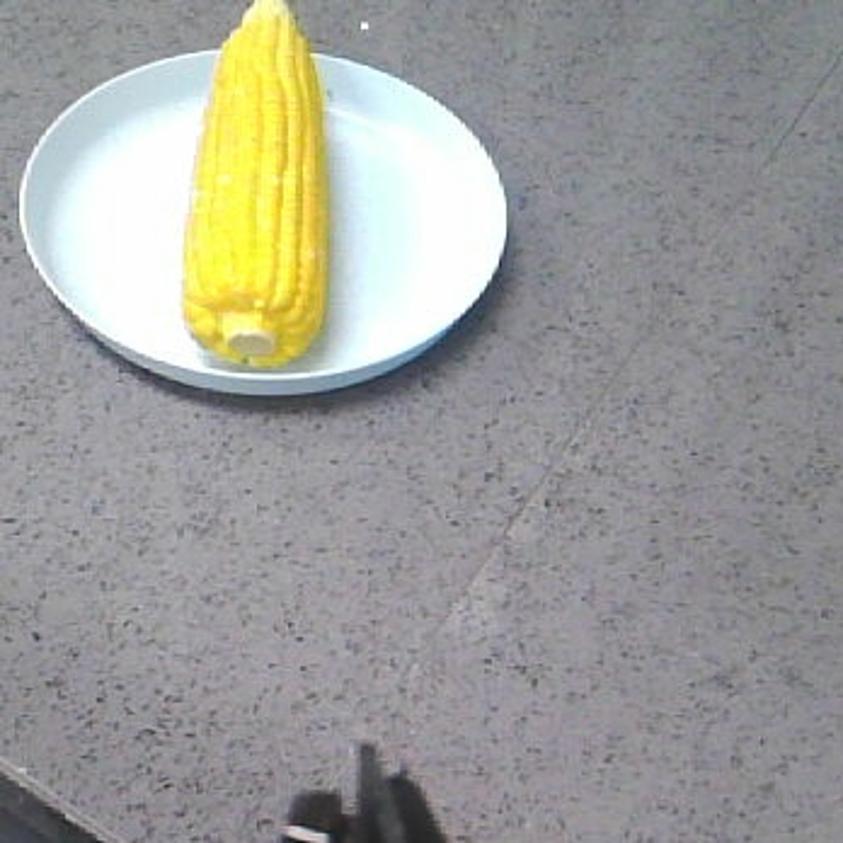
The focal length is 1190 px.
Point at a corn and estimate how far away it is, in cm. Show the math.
Position in the image: (255, 248)
Edge pixels: (195, 184), (325, 184)
Apparent span = 325 - 195 = 130 px
Actual span ≈ 4.7 cm
Depth = focal length · actual span / apparent span = 1190 · 4.7 / 130 = 43.0 cm
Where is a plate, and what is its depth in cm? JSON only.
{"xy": [415, 219], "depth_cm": 47.9}
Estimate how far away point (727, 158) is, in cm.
51.9
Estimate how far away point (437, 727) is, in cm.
36.0
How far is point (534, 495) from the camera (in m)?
0.411
